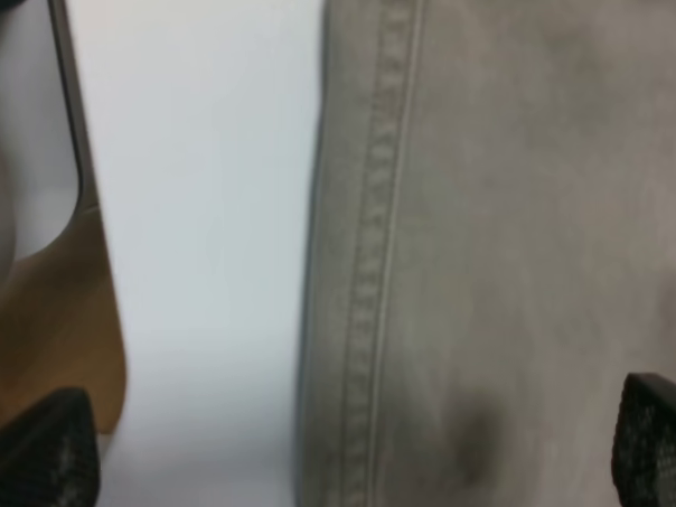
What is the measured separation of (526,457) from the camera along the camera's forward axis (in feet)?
0.642

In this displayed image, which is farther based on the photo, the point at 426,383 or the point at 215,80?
the point at 426,383

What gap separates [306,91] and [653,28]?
8.5 centimetres

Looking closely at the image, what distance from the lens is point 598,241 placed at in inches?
7.13

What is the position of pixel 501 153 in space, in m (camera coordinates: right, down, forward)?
(0.041, -0.025, 0.171)

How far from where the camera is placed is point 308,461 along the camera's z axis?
18.8 centimetres

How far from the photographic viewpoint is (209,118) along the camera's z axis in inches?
6.33

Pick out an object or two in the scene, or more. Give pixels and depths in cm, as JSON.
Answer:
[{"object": "stitched hem", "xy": [367, 278], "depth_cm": 17.5}]

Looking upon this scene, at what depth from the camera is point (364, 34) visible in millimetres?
161

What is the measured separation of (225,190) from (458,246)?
0.061 m

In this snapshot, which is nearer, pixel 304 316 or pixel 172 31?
pixel 172 31

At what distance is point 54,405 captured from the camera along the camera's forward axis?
3.94 inches

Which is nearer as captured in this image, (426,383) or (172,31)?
(172,31)

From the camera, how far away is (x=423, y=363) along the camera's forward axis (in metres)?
0.183

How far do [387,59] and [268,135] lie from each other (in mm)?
34

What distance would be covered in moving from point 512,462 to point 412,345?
48 mm

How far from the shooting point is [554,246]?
0.180 metres

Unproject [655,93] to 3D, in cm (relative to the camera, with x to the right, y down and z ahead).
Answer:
(7.9, -4.0, 17.2)
